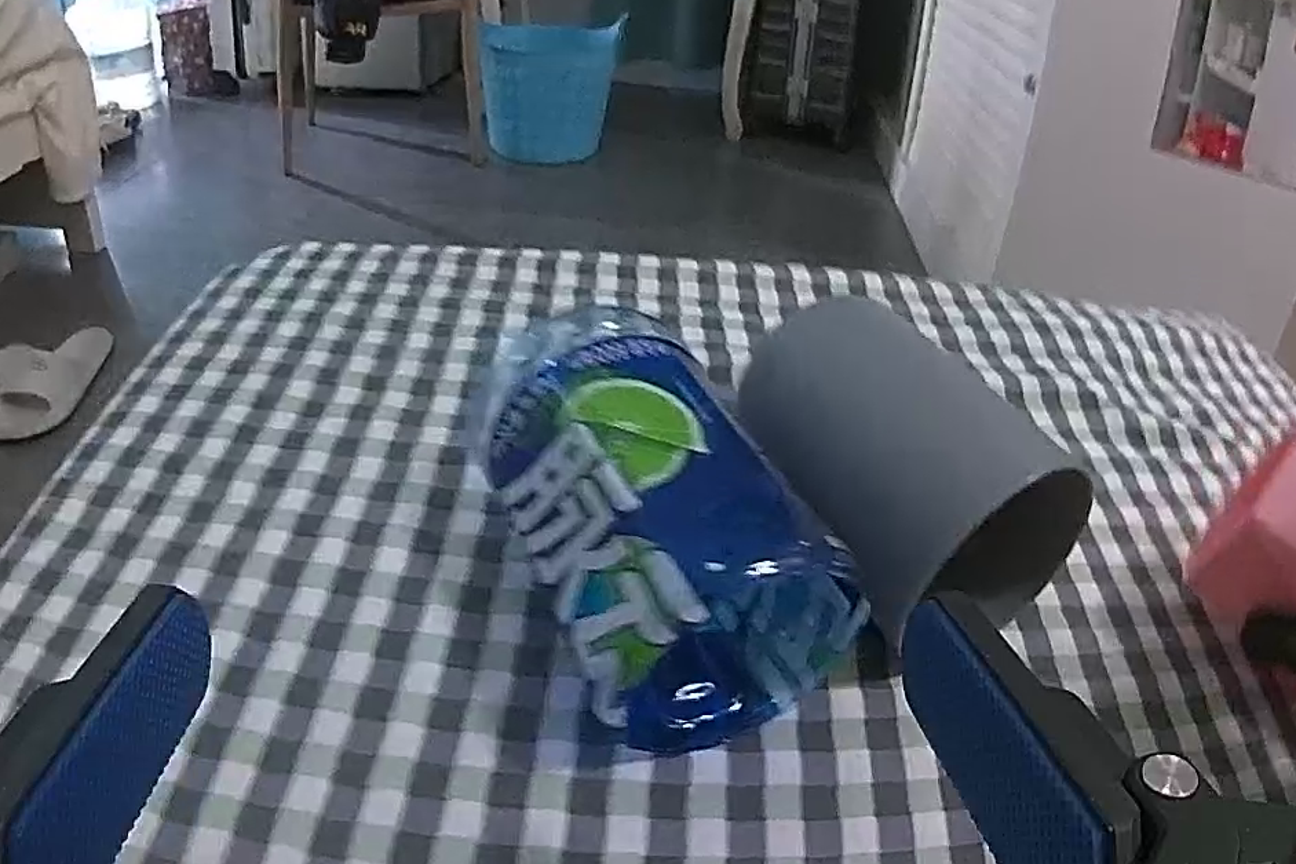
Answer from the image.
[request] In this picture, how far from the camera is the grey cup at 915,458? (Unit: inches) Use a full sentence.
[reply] The range from the camera to the grey cup at 915,458 is 7.9 in.
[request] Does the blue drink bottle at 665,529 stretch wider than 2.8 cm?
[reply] yes
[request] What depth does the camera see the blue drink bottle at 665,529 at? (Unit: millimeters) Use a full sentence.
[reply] The blue drink bottle at 665,529 is at a depth of 173 mm.
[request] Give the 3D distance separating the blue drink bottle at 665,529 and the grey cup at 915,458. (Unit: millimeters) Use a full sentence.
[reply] A straight line from the blue drink bottle at 665,529 to the grey cup at 915,458 would be 74 mm long.
